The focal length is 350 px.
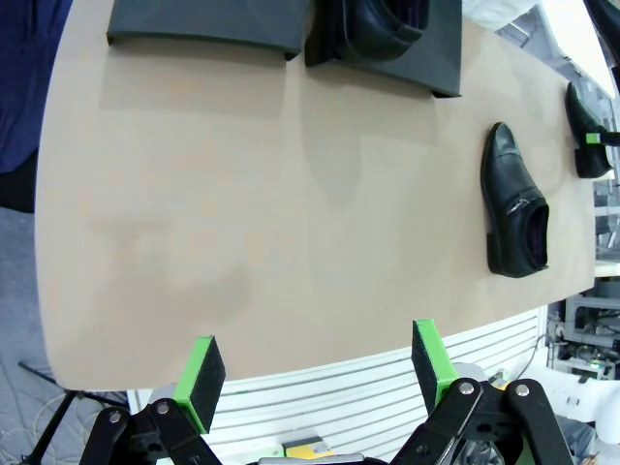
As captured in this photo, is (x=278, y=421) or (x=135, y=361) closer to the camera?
(x=135, y=361)

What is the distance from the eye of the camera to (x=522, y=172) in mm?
515

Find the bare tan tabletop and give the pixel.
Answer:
(242, 193)

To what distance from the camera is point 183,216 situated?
36.1 cm

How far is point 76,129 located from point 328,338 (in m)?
0.391

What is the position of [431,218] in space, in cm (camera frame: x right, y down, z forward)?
(17.6, -3.0, 49.8)

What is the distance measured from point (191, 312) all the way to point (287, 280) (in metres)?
0.117

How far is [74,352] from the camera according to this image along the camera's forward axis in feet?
1.008

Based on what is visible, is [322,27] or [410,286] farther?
[410,286]

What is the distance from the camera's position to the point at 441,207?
506mm

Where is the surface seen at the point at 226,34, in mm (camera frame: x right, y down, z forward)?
(-89, -210, 311)

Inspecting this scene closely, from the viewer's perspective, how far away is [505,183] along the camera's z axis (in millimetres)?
511

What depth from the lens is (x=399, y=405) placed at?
644 mm

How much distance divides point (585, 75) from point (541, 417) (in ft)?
4.279

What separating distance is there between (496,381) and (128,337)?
808mm

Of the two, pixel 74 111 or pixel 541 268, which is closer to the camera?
pixel 74 111

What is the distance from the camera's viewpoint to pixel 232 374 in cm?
37.9

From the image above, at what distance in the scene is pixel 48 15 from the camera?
0.512m
